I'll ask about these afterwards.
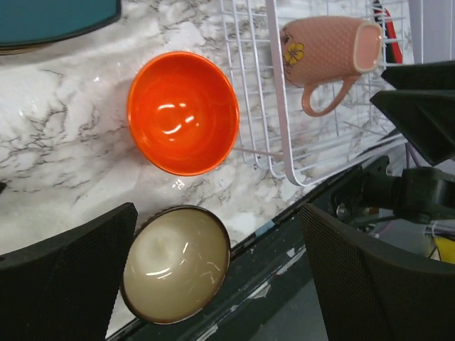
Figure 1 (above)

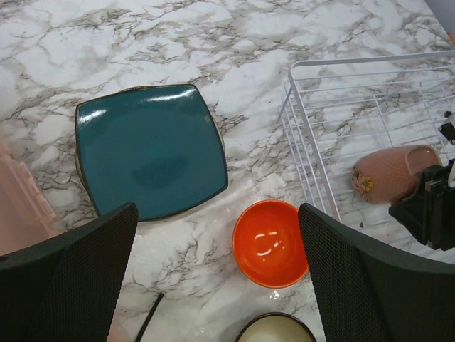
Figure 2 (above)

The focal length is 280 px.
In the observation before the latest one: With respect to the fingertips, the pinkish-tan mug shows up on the right side of the frame.
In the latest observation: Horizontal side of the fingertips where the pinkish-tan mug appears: right
